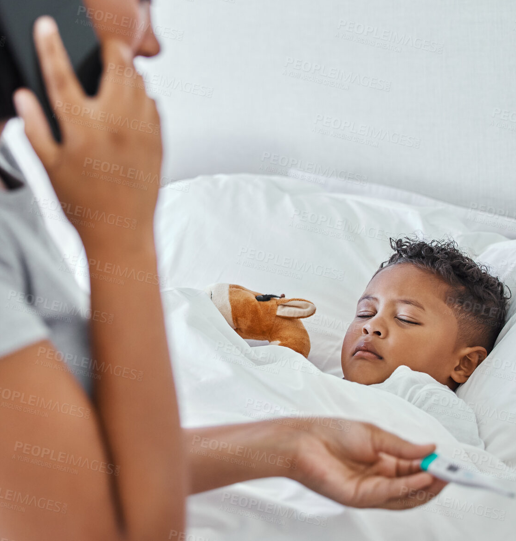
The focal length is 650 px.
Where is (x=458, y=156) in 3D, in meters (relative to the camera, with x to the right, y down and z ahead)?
(0.45, -0.25, 1.45)

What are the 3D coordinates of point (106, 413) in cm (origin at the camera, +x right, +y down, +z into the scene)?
(-8, 8, 34)

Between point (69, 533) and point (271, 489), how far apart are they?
340mm

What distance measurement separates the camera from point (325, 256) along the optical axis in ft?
4.06

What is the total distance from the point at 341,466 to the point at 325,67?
125cm

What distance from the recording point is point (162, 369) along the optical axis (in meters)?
0.35

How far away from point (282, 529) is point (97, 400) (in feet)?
1.11

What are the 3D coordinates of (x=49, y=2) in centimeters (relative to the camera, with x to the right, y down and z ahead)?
(-11, -14, 33)

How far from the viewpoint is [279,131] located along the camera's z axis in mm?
1608

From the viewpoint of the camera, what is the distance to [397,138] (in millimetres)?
1503

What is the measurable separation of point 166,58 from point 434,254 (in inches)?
36.8

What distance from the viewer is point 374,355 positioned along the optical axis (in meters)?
1.02

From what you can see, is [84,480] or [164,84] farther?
[164,84]

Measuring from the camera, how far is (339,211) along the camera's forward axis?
1.31m

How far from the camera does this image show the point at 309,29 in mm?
1557

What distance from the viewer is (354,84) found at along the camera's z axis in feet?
5.03

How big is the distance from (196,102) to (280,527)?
1.25 metres

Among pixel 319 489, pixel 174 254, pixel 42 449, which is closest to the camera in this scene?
pixel 42 449

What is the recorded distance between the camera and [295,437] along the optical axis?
0.51m

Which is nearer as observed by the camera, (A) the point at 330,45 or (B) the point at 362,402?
(B) the point at 362,402

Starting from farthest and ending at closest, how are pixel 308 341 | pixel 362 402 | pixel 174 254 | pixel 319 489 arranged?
pixel 174 254
pixel 308 341
pixel 362 402
pixel 319 489

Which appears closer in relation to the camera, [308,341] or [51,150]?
[51,150]

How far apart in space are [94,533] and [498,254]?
1.00m
